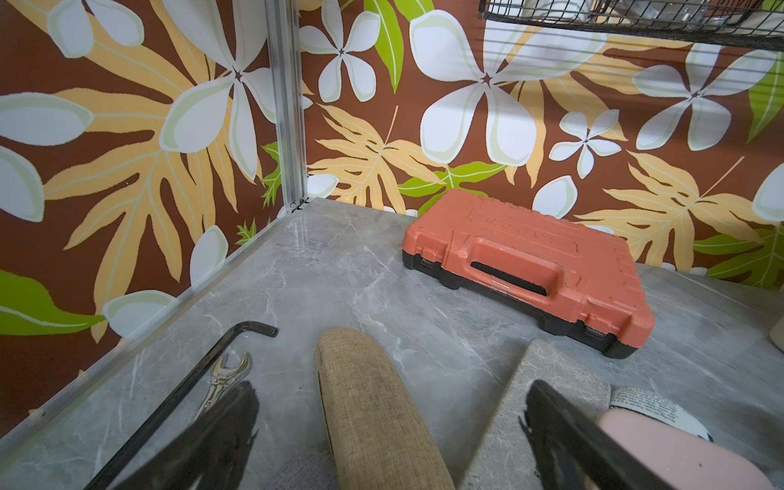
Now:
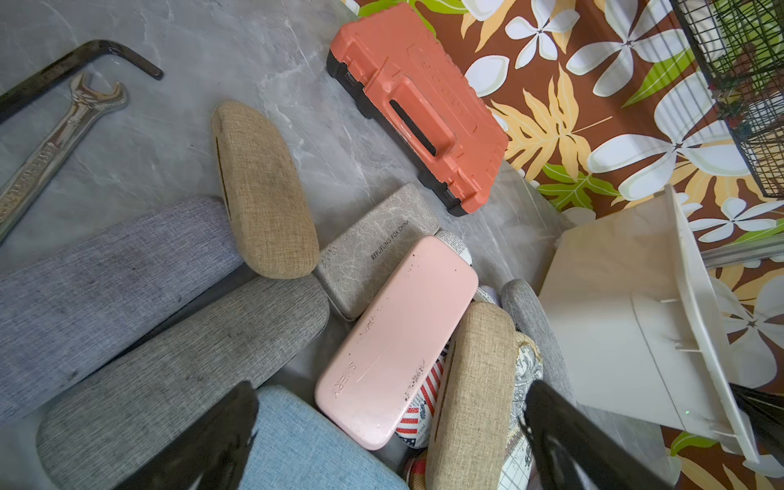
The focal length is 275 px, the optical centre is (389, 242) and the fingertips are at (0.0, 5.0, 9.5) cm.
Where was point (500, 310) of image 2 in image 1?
out of view
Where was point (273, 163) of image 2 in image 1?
[374, 379]
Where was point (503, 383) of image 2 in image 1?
out of view
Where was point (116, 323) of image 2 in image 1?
out of view
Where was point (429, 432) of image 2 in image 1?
out of view
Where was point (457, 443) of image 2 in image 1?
out of view
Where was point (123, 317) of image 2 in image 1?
out of view
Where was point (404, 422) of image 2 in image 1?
out of view
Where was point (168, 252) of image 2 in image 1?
out of view
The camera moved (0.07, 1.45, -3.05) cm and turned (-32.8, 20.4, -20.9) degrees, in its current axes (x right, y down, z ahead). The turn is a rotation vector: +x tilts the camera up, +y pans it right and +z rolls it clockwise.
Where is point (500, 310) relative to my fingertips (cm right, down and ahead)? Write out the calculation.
Same point in image 1: out of view, so can't triangulate
Depth ≈ 26.3 cm
Right of the camera ≈ 10.6 cm
Down from the camera ≈ 6.2 cm
From the fingertips = (right, down, depth) - fingertips = (10.6, 6.2, 26.3) - (0.0, 5.0, 9.5) = (10.6, 1.2, 16.8) cm
Between the fingers? no
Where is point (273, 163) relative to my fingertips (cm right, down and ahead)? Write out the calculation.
Same point in image 1: (374, 379)
Lens distortion: small, but non-square pixels can throw off triangulation
Depth ≈ 22.0 cm
Right of the camera ≈ -9.3 cm
Down from the camera ≈ -5.9 cm
From the fingertips = (right, down, depth) - fingertips = (-9.3, -5.9, 22.0) - (0.0, 5.0, 9.5) = (-9.3, -10.9, 12.5) cm
Between the fingers? no
